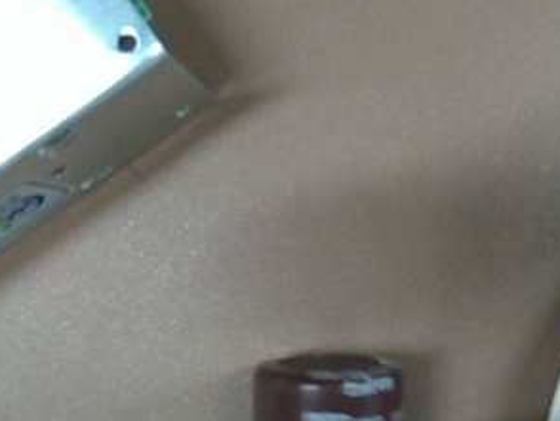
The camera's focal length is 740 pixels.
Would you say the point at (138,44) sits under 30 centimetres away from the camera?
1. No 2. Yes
2
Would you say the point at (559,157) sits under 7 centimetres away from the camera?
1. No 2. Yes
1
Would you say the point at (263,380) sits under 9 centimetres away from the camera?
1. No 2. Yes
1
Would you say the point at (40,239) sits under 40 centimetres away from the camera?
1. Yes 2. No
1
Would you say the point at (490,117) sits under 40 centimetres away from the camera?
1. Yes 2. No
1
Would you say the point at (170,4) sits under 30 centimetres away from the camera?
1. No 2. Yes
2
